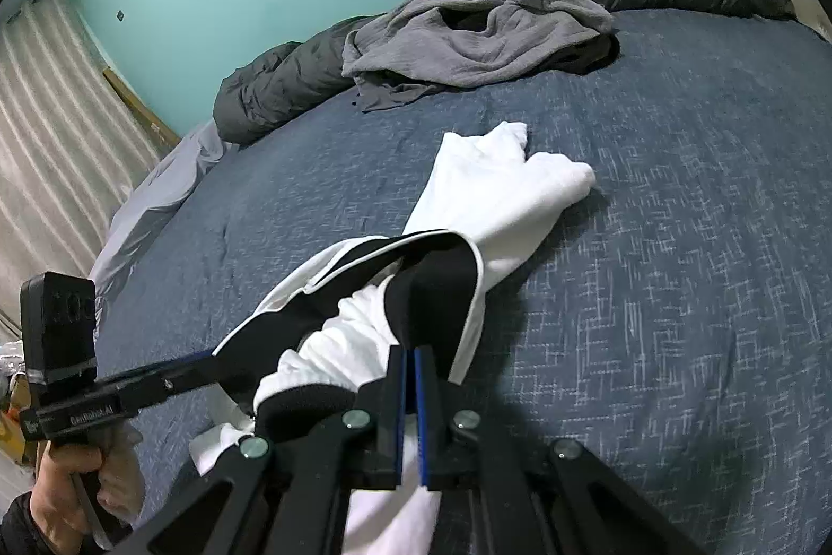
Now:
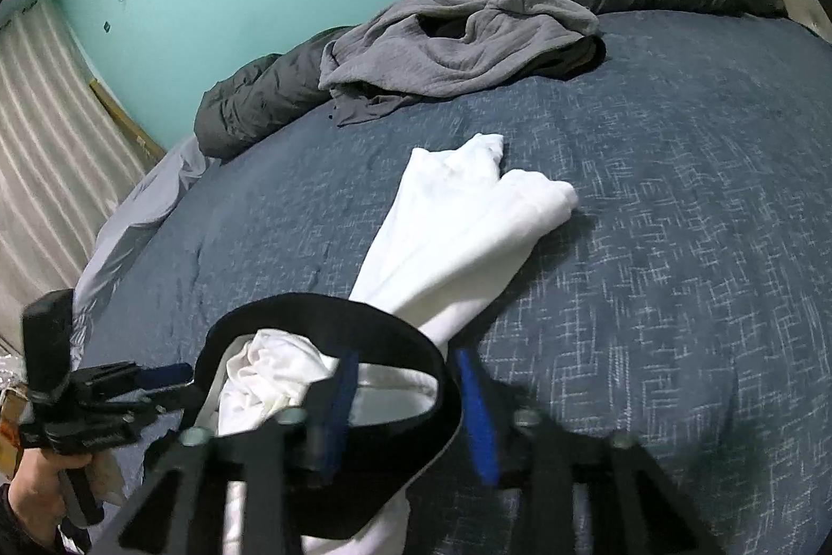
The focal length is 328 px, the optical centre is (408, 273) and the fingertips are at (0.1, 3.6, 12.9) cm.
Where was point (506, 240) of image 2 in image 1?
[534, 210]
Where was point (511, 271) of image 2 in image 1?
[539, 238]
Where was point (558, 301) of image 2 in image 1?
[579, 265]
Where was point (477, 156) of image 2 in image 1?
[504, 141]
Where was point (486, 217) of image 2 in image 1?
[516, 192]
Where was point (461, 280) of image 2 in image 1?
[494, 245]
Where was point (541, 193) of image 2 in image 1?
[565, 171]
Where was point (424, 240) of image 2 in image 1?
[461, 212]
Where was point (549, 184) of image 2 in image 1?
[571, 165]
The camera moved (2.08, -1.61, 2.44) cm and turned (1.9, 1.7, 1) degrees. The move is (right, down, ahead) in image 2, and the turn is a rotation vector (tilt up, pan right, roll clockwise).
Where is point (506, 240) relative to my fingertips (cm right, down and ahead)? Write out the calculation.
Match in image 1: (534, 210)
Lens distortion: too large to triangulate
Depth by eye: about 16.3 cm
Right of the camera = (x - centre x) * depth / focal length = (506 - 408) * 16.3 / 328 = 4.9 cm
Down from the camera = (y - centre y) * depth / focal length = (240 - 273) * 16.3 / 328 = -1.6 cm
Offset = (right, down, depth) - fingertips = (4.9, -1.6, 16.3) - (0.1, 3.6, 12.9) = (4.8, -5.2, 3.4) cm
Between the fingers? no
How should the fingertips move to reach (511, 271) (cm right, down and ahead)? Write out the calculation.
Match in image 1: (539, 238)
Lens distortion: too large to triangulate
Depth by eye: about 18.1 cm
Right of the camera: about 5.9 cm
Down from the camera: about -0.1 cm
Offset = (right, down, depth) - fingertips = (5.9, -0.1, 18.1) - (0.1, 3.6, 12.9) = (5.8, -3.7, 5.2) cm
Between the fingers? no
